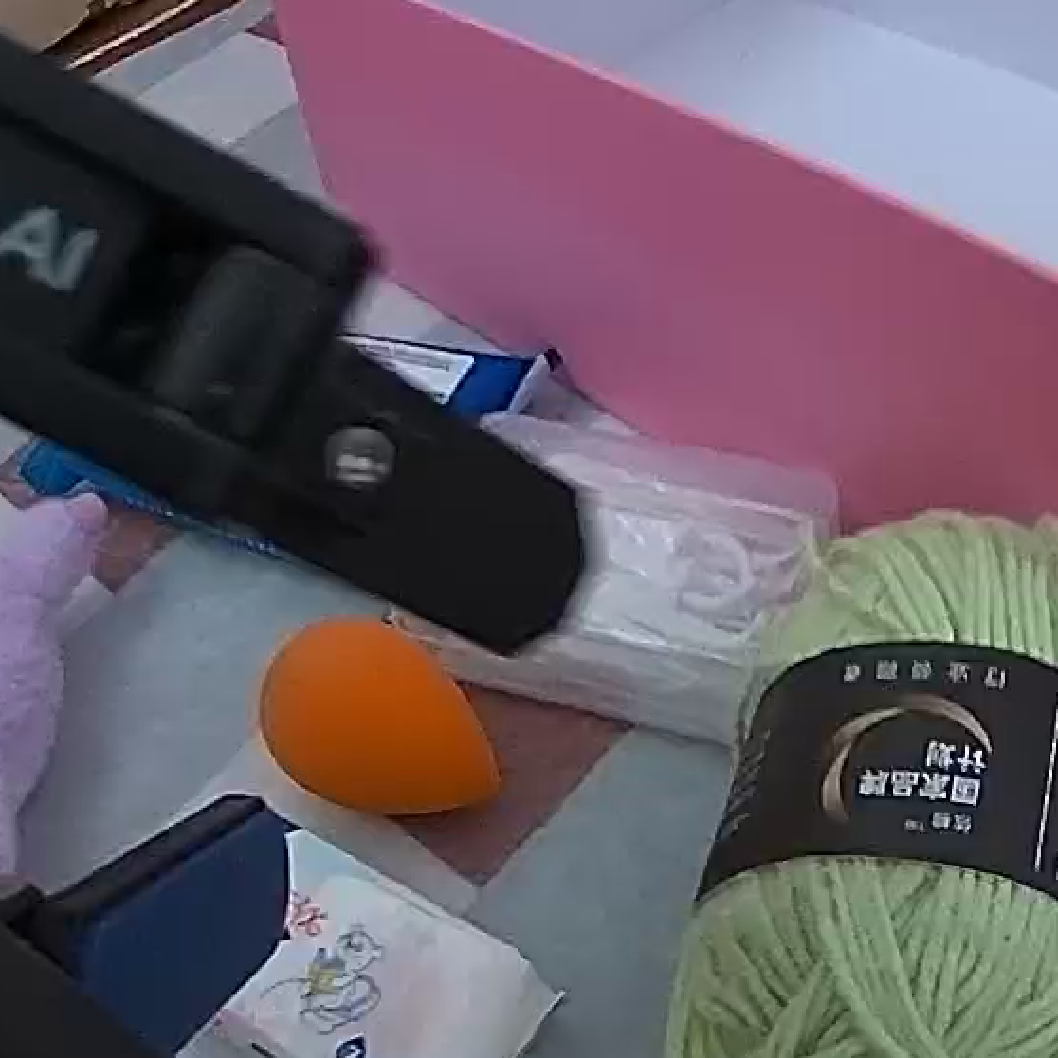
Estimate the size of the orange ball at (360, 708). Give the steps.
True span ≈ 4.5 cm
Edges: (317, 622), (414, 816)
Span in the image = sqrt((414 - 317)^2 + (816 - 622)^2) = 217 px
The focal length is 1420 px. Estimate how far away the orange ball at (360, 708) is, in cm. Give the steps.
Depth = focal length * true span / span in the image = 1420 * 4.5 / 217 = 29.4 cm
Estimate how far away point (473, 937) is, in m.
0.255
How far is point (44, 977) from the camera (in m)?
0.076
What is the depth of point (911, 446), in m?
0.284
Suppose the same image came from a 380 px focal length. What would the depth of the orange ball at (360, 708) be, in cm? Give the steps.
Depth = focal length * true span / span in the image = 380 * 4.5 / 217 = 7.9 cm
